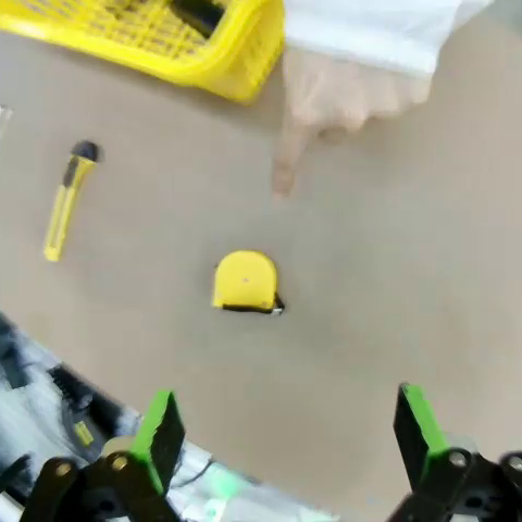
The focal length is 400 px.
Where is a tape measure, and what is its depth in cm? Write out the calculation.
Location: (245, 282)
Endpoints: (215, 277), (277, 283)
Size in pixels = √((277 − 215)² + (283 − 277)²) = 62 px
Actual size ≈ 6.0 cm
Depth = focal length × actual size / size in pixels = 400 × 6.0 / 62 = 38.7 cm
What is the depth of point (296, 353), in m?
0.40
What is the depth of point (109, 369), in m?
0.42
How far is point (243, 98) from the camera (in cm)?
35.4
